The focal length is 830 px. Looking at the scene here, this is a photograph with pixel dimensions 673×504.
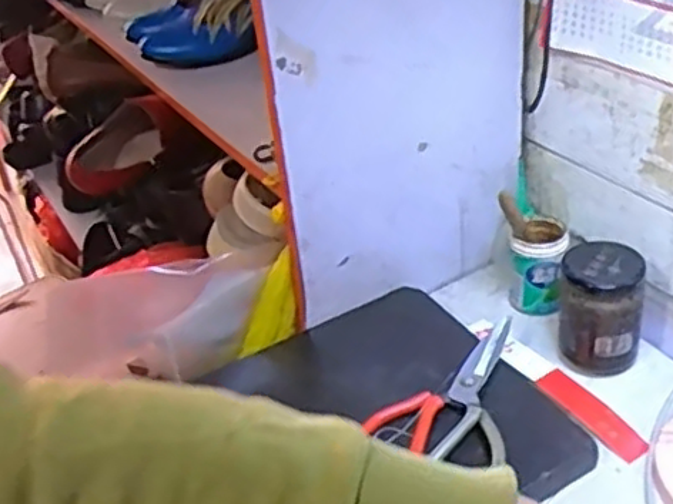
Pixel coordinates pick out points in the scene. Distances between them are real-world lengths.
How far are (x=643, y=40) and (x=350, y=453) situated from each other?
514 mm

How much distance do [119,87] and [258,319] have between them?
44.5 centimetres

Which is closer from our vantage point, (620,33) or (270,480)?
(270,480)

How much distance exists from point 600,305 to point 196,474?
49.5cm

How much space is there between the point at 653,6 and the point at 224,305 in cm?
42.8

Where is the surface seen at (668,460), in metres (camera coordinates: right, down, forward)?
(0.245, 0.155, 0.606)

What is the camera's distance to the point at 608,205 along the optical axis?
0.74m

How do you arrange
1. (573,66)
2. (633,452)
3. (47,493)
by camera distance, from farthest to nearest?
(573,66) → (633,452) → (47,493)

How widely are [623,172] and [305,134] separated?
0.908ft

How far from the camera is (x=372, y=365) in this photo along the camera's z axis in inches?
28.68

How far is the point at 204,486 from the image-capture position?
0.758 feet

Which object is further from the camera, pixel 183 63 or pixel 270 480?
pixel 183 63

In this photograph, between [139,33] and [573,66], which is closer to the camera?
[573,66]

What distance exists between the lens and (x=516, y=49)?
0.74m

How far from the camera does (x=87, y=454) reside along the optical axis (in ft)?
0.76

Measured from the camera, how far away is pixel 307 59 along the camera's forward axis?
0.65 meters

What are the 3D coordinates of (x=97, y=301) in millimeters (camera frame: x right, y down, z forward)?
(-194, 40, 681)

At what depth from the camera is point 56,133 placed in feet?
4.34

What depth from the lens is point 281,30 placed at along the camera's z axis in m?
0.62

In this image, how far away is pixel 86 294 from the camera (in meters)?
0.67

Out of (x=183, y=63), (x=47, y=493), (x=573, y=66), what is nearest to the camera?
(x=47, y=493)

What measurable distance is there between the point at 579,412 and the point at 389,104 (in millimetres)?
300

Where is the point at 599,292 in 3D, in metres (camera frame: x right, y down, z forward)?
(0.211, 0.033, 0.658)
